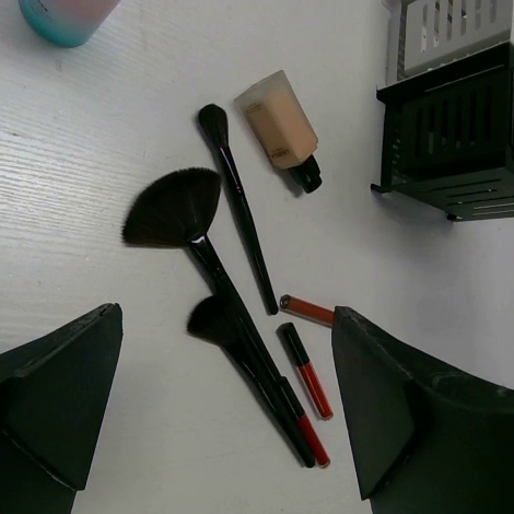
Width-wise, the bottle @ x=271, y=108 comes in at 4.0 centimetres.
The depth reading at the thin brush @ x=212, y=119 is 31.4 centimetres.
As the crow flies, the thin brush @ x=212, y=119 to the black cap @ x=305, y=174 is 9.3 centimetres.
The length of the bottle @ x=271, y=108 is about 9.8 centimetres.
